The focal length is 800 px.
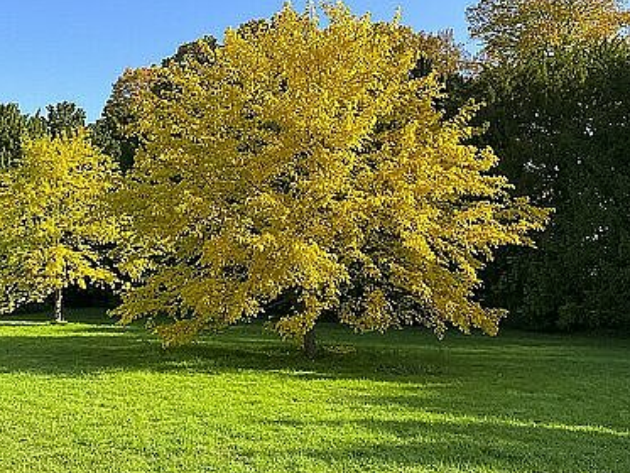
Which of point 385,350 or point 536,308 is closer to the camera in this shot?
point 385,350

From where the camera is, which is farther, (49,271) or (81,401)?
(49,271)

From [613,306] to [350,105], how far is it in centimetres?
940

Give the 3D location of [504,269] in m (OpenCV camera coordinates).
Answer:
(4.48, 0.77, 19.47)

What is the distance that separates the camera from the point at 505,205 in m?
13.7

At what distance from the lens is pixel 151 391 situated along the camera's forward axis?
917 centimetres

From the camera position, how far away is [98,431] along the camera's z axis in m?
6.92

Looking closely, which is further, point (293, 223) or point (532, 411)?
point (293, 223)

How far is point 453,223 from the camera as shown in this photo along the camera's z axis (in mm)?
11240

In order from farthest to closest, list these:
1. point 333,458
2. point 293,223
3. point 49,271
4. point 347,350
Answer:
point 49,271 > point 347,350 > point 293,223 > point 333,458

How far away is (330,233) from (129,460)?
5.23 m

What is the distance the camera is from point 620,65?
18.5 meters

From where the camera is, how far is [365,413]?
804 centimetres

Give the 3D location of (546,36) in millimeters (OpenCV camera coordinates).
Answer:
(7179, -6240, 25245)

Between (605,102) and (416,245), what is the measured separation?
34.2 ft

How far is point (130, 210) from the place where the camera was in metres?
11.6

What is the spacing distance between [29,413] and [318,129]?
16.6 feet

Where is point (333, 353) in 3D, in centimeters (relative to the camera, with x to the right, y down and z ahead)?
(30, 193, 1332)

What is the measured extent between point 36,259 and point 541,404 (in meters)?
13.0

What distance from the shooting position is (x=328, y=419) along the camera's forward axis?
764 centimetres

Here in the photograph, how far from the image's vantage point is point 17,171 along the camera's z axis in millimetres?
18778

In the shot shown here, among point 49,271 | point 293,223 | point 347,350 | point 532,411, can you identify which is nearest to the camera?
point 532,411

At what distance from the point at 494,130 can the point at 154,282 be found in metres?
11.4
